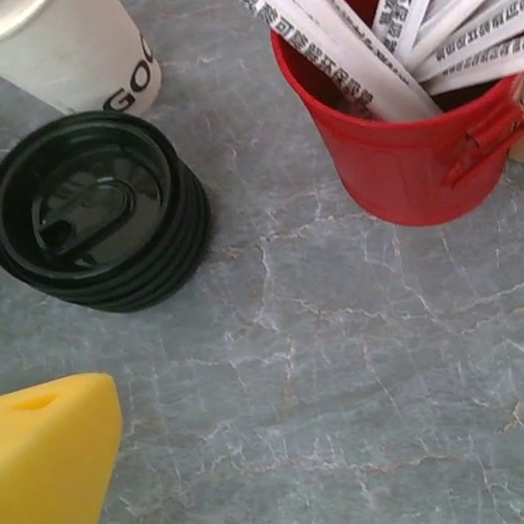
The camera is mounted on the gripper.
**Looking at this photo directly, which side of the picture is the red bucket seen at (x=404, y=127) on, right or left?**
Right.

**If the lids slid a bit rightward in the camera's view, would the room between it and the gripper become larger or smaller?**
Smaller.

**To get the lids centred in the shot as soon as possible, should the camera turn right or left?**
Left.

